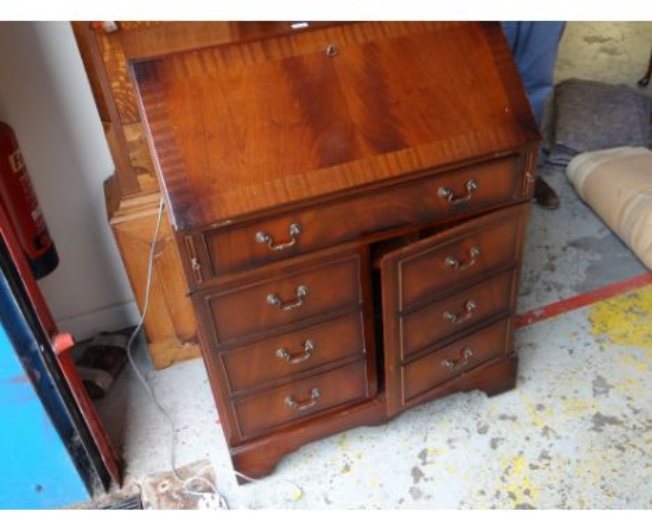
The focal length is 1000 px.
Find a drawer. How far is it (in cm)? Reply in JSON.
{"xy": [360, 216], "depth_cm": 207.8}
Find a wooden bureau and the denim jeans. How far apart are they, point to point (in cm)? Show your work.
Wooden bureau: pixel (344, 219), depth ≈ 206.8 cm
Denim jeans: pixel (535, 57), depth ≈ 312.2 cm
Gap in the image plane ≈ 83.1 cm
Depth gap = 312.2 − 206.8 = 105.4 cm
Distance = √(gap in the image plane² + depth gap²) = √(83.1² + 105.4²) = 134.2 cm
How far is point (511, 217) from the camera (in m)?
2.23
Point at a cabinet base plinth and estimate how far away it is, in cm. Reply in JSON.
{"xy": [361, 414], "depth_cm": 238.5}
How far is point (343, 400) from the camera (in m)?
2.37
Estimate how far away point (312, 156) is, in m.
2.01
